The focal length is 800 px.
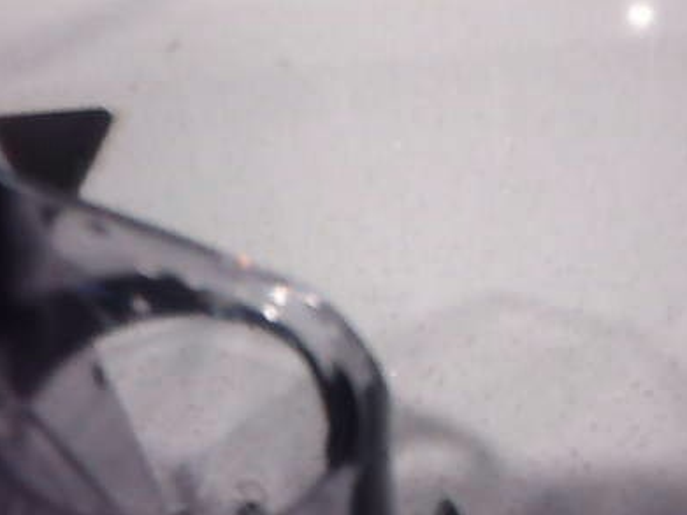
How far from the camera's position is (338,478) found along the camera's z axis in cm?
16.1

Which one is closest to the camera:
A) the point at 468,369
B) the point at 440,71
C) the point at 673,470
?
the point at 673,470

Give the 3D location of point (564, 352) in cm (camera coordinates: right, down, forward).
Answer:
(4.8, 2.1, 17.3)

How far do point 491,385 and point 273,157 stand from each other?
0.349ft

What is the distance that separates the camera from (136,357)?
19.4 centimetres

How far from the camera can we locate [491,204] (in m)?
0.212

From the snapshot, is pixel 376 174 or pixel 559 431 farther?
pixel 376 174

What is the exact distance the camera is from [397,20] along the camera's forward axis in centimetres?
29.4

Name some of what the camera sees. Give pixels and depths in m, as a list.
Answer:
- mug (188, 401): 0.181 m

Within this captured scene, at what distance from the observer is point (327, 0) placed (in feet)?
1.031

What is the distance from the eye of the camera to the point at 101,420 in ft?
0.604

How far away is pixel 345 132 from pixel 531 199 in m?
0.066

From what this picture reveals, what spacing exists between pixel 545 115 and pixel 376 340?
9.8cm

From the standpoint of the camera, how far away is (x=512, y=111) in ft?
0.790

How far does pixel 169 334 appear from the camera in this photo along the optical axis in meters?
0.197

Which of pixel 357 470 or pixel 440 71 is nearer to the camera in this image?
pixel 357 470

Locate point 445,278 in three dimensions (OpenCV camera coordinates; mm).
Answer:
(25, 5, 194)
